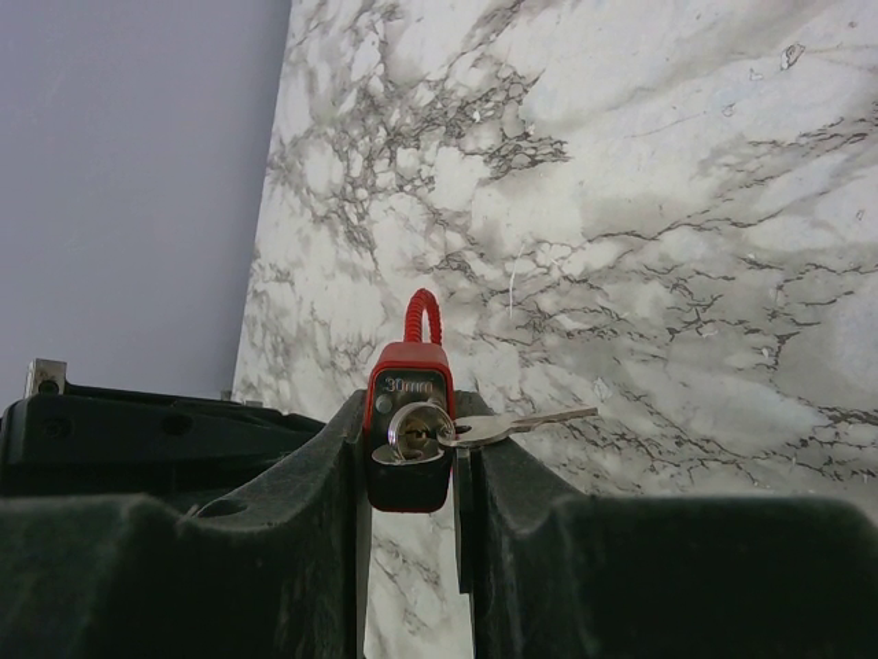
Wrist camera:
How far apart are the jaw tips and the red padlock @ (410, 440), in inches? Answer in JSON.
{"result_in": 1.3}
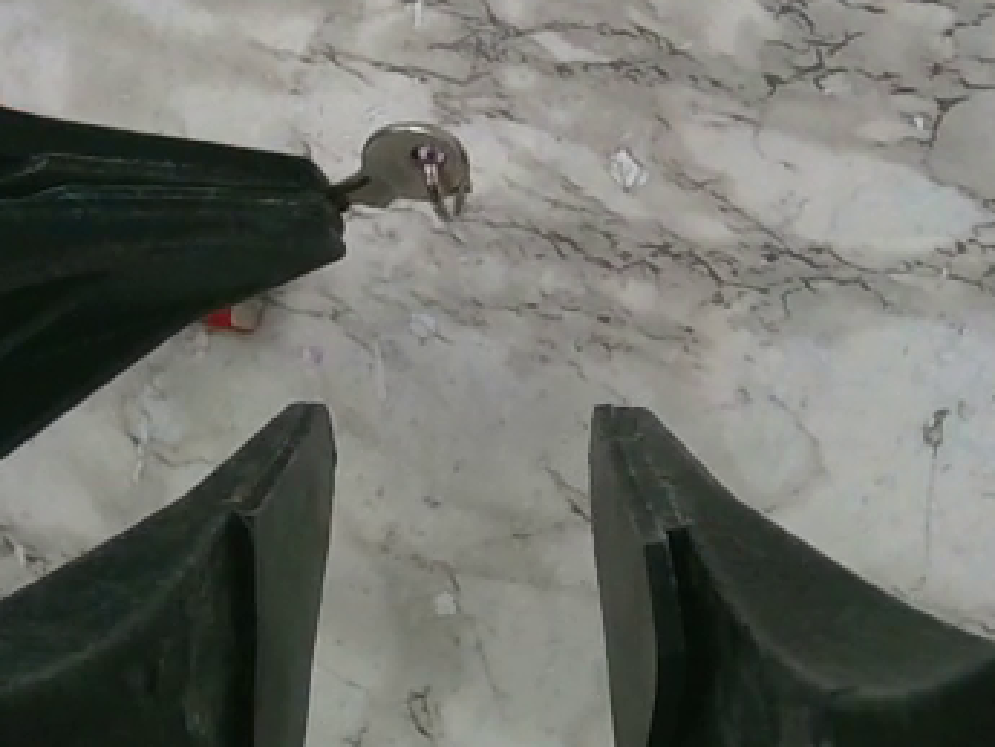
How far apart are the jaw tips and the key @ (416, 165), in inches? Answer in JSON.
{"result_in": 1.6}
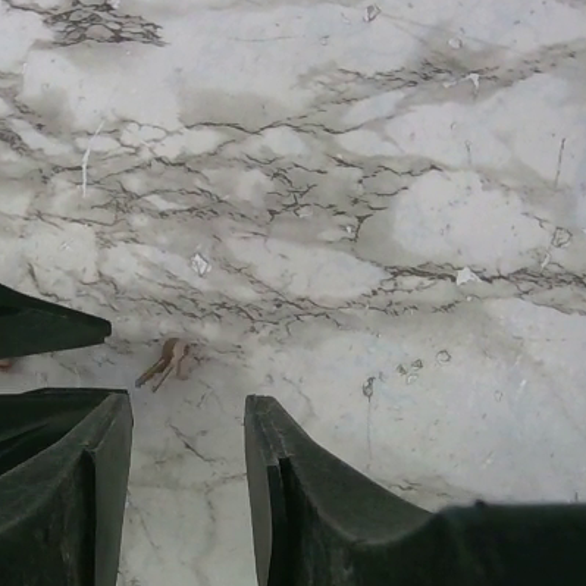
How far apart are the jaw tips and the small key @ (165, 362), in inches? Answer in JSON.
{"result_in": 5.4}
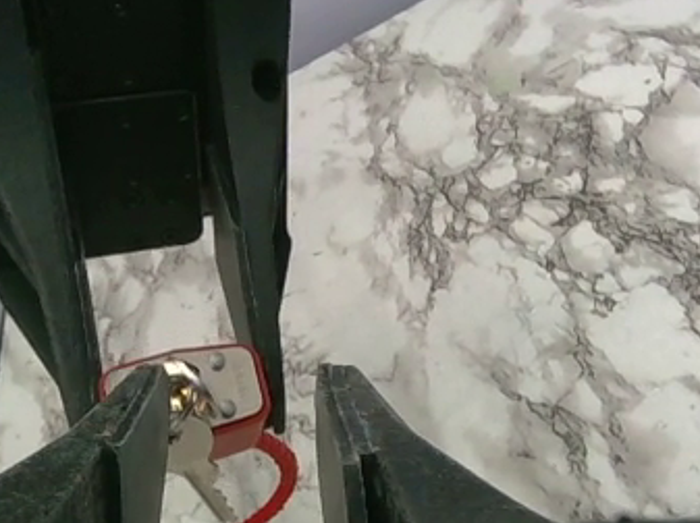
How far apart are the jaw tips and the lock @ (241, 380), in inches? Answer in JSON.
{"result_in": 0.8}
